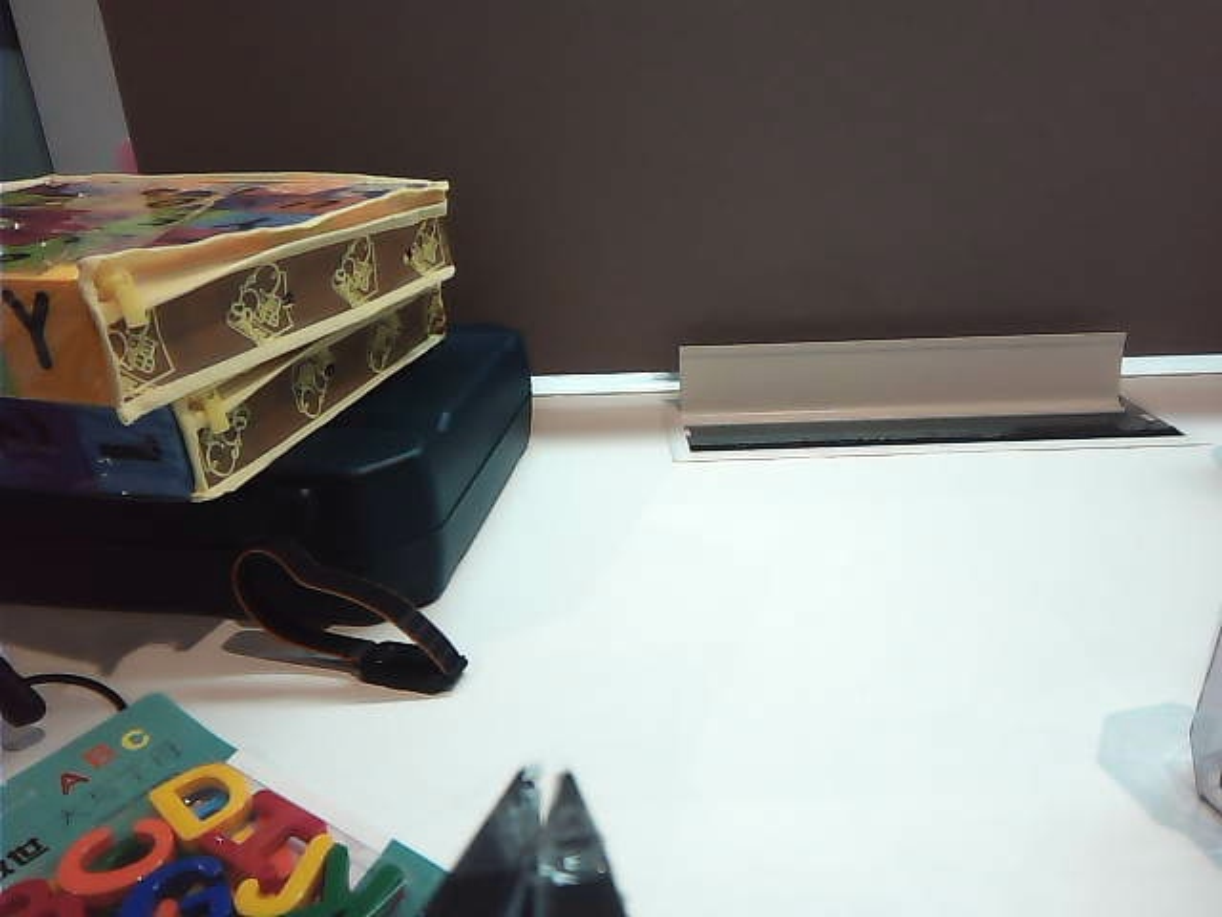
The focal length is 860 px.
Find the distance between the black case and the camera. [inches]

~16.8 in.

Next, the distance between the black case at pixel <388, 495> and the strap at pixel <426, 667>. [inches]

~3.4 in.

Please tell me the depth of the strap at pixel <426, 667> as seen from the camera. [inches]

~15.9 in.

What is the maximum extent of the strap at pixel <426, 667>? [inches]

~4.7 in.

